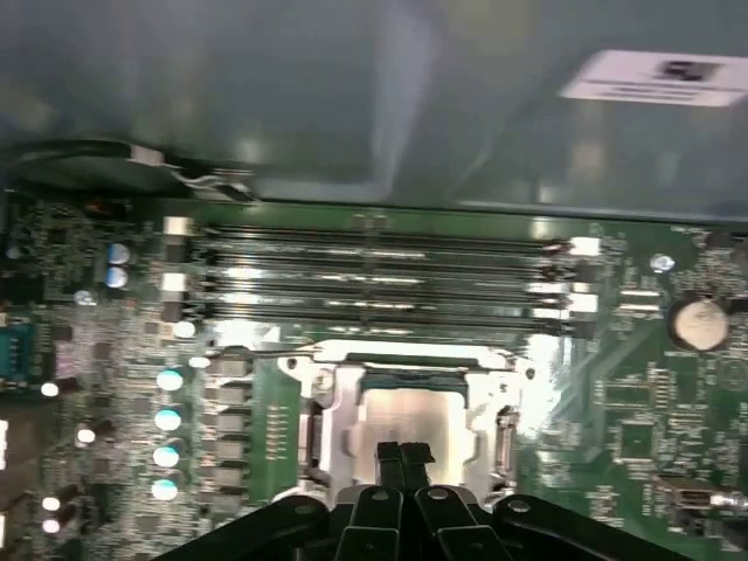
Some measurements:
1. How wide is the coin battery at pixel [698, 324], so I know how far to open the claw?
0.023 metres
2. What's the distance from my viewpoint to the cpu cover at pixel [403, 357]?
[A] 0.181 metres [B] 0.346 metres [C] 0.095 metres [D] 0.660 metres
[A]
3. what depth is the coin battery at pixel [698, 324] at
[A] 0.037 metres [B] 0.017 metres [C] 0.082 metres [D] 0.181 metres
[D]
